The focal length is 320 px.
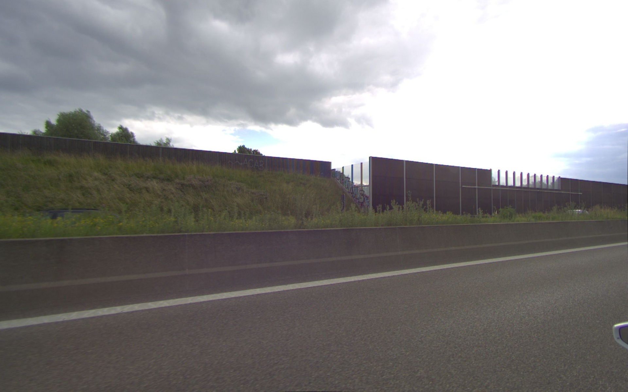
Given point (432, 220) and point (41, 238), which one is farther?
point (432, 220)

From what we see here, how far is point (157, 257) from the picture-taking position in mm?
5236

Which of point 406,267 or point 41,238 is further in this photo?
point 406,267

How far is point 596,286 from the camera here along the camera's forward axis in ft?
19.4

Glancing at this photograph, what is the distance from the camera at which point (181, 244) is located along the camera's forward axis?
5.53 meters

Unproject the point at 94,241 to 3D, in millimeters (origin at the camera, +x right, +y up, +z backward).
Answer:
(-3366, -629, -4889)

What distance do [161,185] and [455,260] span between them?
27.9 meters

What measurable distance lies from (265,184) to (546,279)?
31571mm

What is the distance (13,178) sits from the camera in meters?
24.7

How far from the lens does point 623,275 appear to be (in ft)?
22.4

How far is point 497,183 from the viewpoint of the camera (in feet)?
153

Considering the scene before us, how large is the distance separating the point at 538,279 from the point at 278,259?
205 inches

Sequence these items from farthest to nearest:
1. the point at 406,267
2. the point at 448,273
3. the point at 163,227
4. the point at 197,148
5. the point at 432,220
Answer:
the point at 197,148 → the point at 432,220 → the point at 406,267 → the point at 448,273 → the point at 163,227

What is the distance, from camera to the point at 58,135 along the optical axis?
98.5 feet

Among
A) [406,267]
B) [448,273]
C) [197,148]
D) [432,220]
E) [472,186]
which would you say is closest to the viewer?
[448,273]

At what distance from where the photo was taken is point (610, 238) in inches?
552

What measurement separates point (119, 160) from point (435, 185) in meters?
34.7

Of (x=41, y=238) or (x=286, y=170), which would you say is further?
(x=286, y=170)

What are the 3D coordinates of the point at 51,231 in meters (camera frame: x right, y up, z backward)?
(-4.13, -0.50, -5.01)

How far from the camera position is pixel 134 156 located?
33023mm

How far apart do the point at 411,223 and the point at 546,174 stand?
58616mm

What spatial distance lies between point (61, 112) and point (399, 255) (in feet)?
122

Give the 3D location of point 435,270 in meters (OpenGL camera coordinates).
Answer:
(2.61, -1.52, -7.09)
